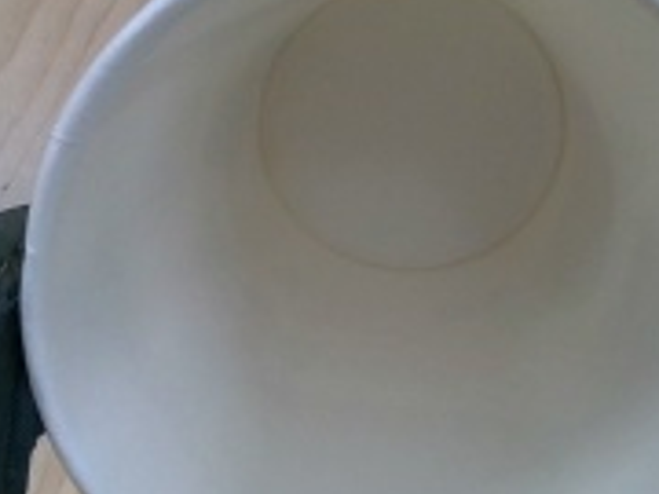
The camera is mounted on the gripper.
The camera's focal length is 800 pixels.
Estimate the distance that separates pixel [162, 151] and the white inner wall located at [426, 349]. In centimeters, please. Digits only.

5.4

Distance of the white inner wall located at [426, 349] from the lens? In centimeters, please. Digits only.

12.4

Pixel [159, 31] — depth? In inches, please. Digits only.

2.8

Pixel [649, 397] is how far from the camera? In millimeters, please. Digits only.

90

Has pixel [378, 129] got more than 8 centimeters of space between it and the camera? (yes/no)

Yes.

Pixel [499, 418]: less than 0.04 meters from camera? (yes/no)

No.

